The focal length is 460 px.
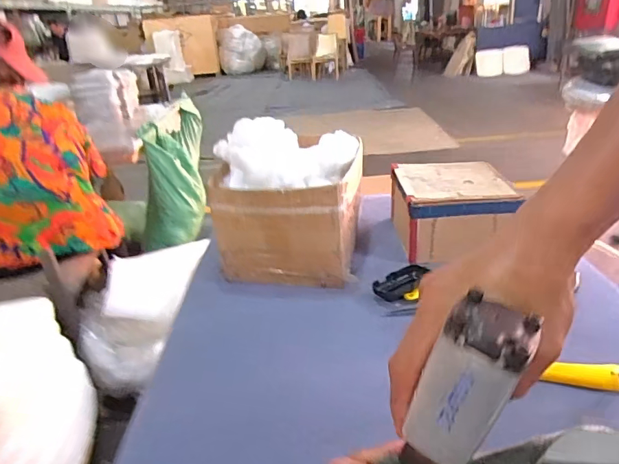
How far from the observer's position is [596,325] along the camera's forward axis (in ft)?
2.179

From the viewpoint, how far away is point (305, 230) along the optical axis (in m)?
0.778

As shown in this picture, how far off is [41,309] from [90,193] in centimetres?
49.4

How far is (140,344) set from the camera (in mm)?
1520

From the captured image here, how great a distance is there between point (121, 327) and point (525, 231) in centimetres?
149.6

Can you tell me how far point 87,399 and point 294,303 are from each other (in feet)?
3.032

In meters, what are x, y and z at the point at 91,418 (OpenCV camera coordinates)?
(-0.638, 0.546, 1.333)

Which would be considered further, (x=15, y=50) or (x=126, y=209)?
(x=126, y=209)

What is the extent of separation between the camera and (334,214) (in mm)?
755

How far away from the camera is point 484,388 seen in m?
0.223

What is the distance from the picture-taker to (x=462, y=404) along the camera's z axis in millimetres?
231

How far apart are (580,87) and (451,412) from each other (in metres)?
2.282

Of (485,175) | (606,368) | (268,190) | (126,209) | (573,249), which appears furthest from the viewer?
(126,209)

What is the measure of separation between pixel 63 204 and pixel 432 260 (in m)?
1.319

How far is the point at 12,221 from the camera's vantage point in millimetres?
1486

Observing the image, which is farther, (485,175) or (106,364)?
(106,364)

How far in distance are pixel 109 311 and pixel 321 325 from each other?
105.3 cm

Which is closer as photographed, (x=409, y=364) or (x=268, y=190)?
(x=409, y=364)

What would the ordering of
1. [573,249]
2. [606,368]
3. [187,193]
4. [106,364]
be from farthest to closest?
1. [187,193]
2. [106,364]
3. [606,368]
4. [573,249]

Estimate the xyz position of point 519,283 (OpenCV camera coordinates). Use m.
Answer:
(0.119, 0.029, 0.259)

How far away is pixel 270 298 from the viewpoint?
820mm

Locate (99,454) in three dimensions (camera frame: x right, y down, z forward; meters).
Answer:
(-0.622, 0.661, 1.351)

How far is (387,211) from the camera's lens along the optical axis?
115.8cm
